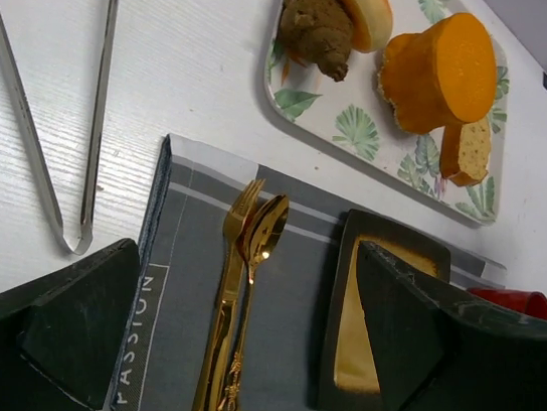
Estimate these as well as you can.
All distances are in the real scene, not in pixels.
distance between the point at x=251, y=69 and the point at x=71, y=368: 32 centimeters
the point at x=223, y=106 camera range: 35 centimeters
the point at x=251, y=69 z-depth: 37 centimeters
